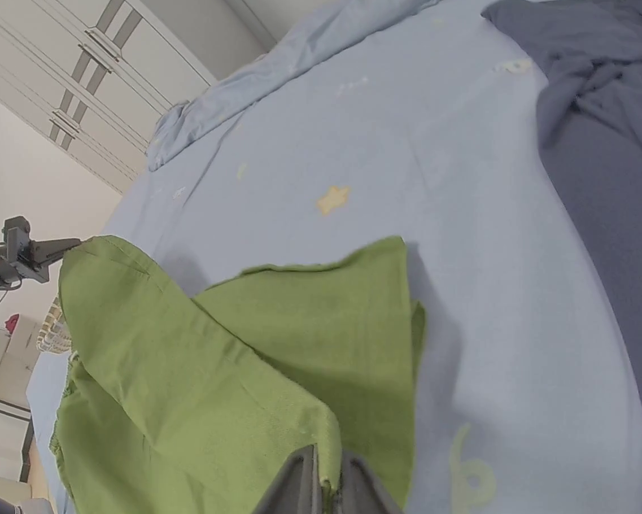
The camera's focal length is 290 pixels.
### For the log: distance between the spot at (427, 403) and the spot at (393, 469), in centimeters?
3.5 cm.

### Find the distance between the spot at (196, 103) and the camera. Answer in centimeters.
97.9 cm.

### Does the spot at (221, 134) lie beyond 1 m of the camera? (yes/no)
No.

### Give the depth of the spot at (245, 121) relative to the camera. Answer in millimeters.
599 mm.

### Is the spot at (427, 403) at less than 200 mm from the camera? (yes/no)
Yes.

